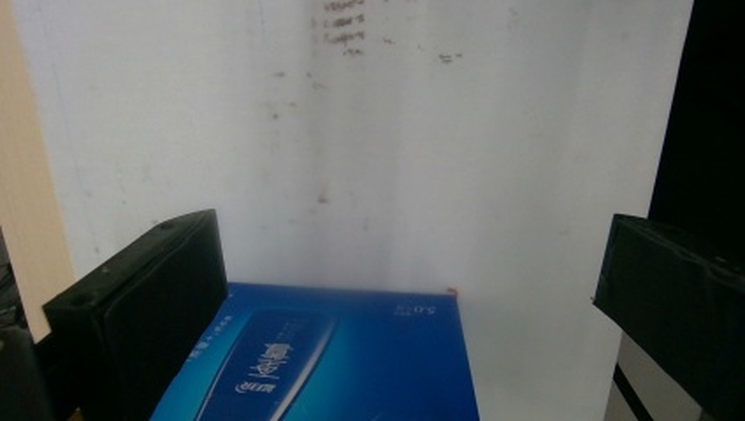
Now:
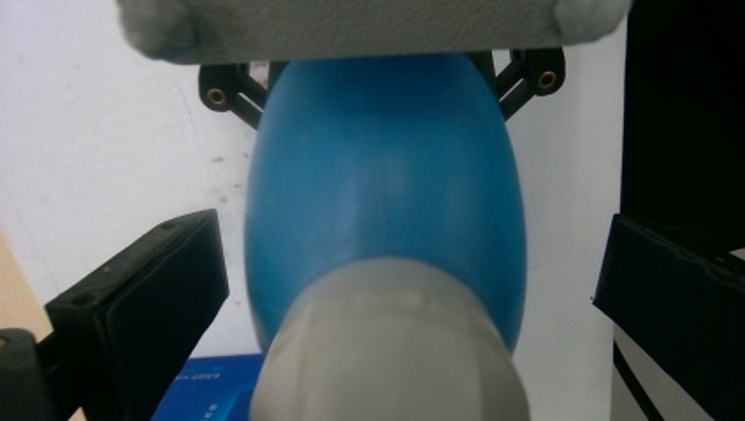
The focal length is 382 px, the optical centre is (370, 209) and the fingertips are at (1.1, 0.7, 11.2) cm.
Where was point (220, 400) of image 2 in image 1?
[236, 314]
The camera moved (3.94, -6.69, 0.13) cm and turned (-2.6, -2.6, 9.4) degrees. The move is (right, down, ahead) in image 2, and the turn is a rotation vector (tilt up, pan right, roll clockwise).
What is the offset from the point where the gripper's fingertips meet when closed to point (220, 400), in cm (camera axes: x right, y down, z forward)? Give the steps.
Same point in image 1: (236, 314)
Lens distortion: small
Corrected for the turn = (236, 314) rotated by (2.6, 2.6, -9.4) degrees = (274, 313)
Disparity in y = 313 - 400 = -87 px
Pixels from centre = 313 - 209 = 104 px
Depth = (focal length * move down - pixels from centre * move ahead) / disparity = (382 * (-6.69) - 104 * 0.13) / (-87) = (-2555.58 - 13.52) / (-87) = -2569.1 / (-87) = 29.5 cm
Right of the camera ≈ -11.7 cm
Down from the camera ≈ 14.9 cm
Offset = (right, down, depth) - fingertips = (-11.7, 14.9, 29.5) - (1.1, 0.7, 11.2) = (-12.8, 14.2, 18.3) cm
Would the fingertips close on that exact spot? no
